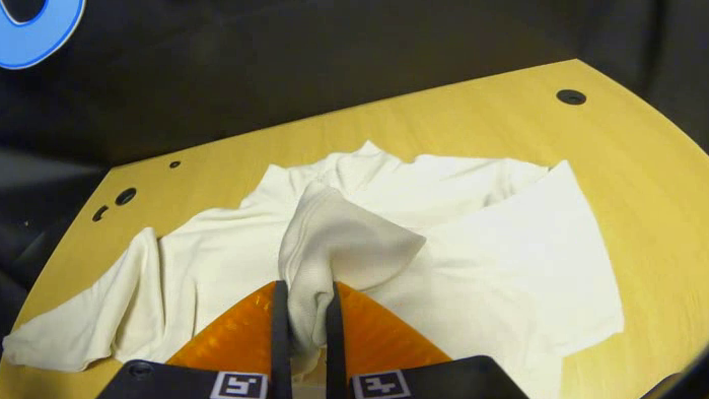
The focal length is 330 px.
Along the camera's viewing axis, the spot at pixel x=444, y=59 is 20 in out.
Of the two, the spot at pixel x=552, y=96 and the spot at pixel x=438, y=294, the farther is the spot at pixel x=552, y=96.
The estimated depth of the spot at pixel x=198, y=181 from the camera is 21 in.
The spot at pixel x=181, y=235 sits deeper in the scene than the spot at pixel x=502, y=182, by 3 in.
